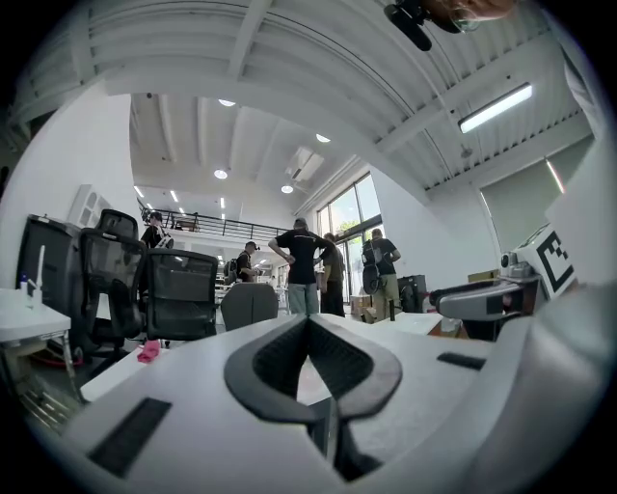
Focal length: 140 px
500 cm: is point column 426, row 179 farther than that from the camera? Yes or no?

no

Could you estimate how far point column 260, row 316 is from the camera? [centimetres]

Maybe 101.0 cm.

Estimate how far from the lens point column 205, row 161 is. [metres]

About 5.347 m.

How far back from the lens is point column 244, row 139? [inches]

Close to 182.5 in.

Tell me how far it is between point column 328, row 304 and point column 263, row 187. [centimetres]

Around 686.5 cm, point to point.

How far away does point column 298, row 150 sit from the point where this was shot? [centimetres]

Point column 298, row 150 sits about 493.2 cm away.

